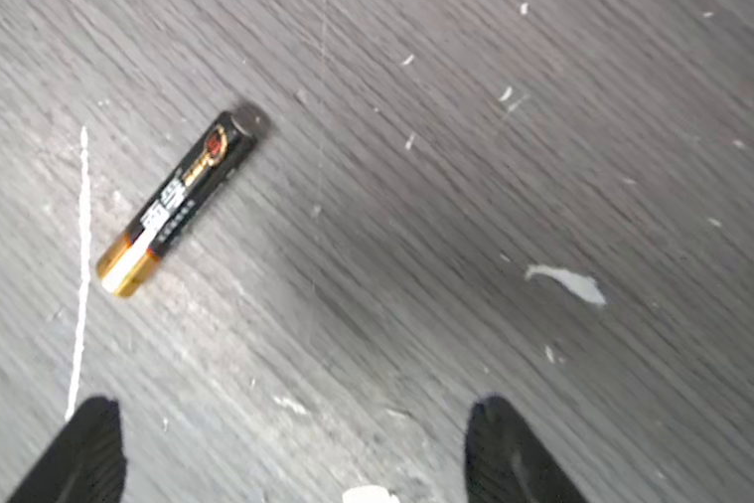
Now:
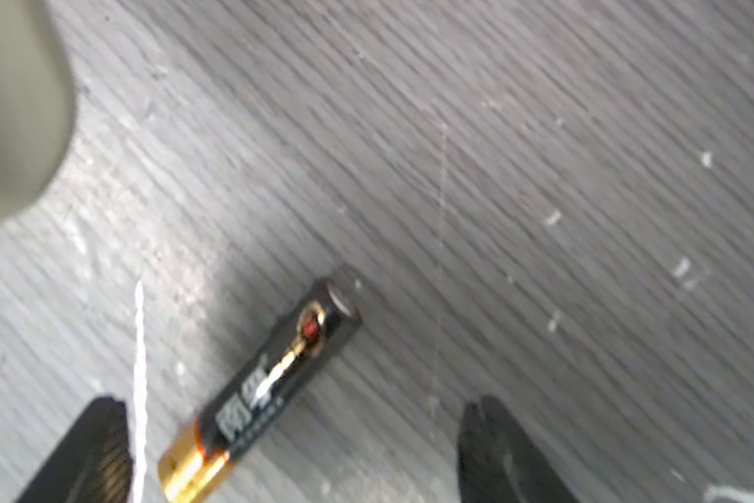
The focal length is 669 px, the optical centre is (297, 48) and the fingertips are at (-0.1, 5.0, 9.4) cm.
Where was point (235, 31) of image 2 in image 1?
out of view
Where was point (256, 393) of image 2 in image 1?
[173, 197]
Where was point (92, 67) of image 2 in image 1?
out of view
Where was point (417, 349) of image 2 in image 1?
[304, 169]
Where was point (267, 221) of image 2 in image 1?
[186, 72]
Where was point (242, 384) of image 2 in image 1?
[163, 192]
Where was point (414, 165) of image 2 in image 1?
[301, 23]
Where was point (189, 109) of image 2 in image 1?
out of view
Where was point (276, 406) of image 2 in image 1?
[189, 207]
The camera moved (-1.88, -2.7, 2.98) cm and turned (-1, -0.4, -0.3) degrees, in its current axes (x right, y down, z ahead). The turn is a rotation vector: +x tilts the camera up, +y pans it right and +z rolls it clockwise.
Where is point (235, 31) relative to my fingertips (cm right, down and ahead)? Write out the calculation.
Same point in image 1: out of view, so can't triangulate
Depth: about 12.2 cm
Right of the camera = (x - centre x) * depth / focal length = (235 - 297) * 12.2 / 669 = -1.1 cm
Down from the camera = (y - centre y) * depth / focal length = (31 - 48) * 12.2 / 669 = -0.3 cm
Offset = (right, down, depth) - fingertips = (-1.1, -0.3, 12.2) - (-0.1, 5.0, 9.4) = (-1.0, -5.3, 2.8) cm
Would closing now pinch that exact spot? no
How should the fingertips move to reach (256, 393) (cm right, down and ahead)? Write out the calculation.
Same point in image 1: (173, 197)
Lens distortion: small
With the camera's turn undone = (173, 197) rotated by (1, 0.4, 0.3) degrees = (178, 184)
Shift in y = 184 - 393 = -209 px
Pixels from centre = 184 - 48 = 136 px
Depth = (focal length * move down - pixels from centre * move ahead) / shift = (669 * (-2.7) - 136 * 2.98) / (-209) = (-1806.3 - 405.28) / (-209) = -2211.58 / (-209) = 10.6 cm
Right of the camera: about -0.6 cm
Down from the camera: about 5.1 cm
Offset = (right, down, depth) - fingertips = (-0.6, 5.1, 10.6) - (-0.1, 5.0, 9.4) = (-0.5, 0.1, 1.2) cm
Would closing now pinch that exact spot? maybe
